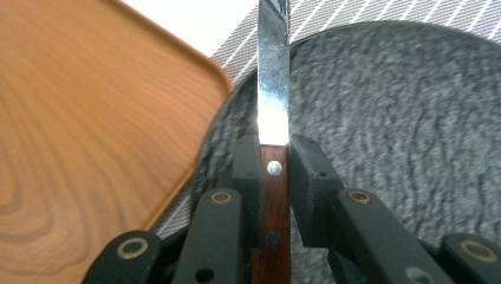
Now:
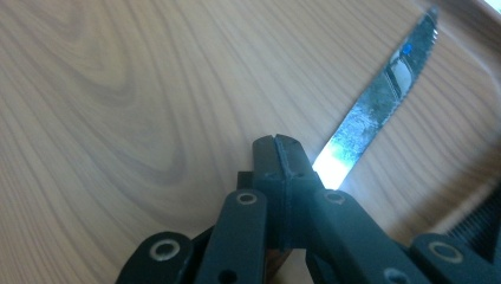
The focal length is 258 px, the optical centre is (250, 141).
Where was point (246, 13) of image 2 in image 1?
[58, 83]
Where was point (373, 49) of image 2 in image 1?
[142, 87]
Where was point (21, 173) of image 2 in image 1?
out of view
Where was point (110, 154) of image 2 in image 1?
out of view
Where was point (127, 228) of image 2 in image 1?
out of view
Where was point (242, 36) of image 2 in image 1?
[57, 99]
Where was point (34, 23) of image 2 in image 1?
out of view
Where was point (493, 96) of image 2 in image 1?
[216, 100]
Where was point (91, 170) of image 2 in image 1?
out of view
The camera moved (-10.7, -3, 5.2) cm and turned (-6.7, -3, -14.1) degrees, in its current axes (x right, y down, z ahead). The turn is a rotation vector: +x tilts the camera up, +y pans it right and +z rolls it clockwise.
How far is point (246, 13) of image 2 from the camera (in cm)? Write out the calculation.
In image 1: (58, 83)
Lens distortion: small
Without the rotation = (58, 83) rotated by (6.7, 3, 14.1) degrees = (94, 9)
Shift in x = 94 - 246 = -152 px
Pixels from centre = 94 - 250 = -156 px
Depth = (focal length * move right - pixels from centre * move ahead) / shift = (258 * (-10.7) - (-156) * 5.2) / (-152) = (-2760.6 - (-811.2)) / (-152) = -1949.4 / (-152) = 12.8 cm
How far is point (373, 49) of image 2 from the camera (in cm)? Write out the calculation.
In image 1: (142, 87)
Lens distortion: small
Without the rotation = (142, 87) rotated by (6.7, 3, 14.1) degrees = (174, 32)
Shift in x = 174 - 373 = -199 px
Pixels from centre = 174 - 250 = -76 px
Depth = (focal length * move right - pixels from centre * move ahead) / shift = (258 * (-10.7) - (-76) * 5.2) / (-199) = (-2760.6 - (-395.2)) / (-199) = -2365.4 / (-199) = 11.9 cm
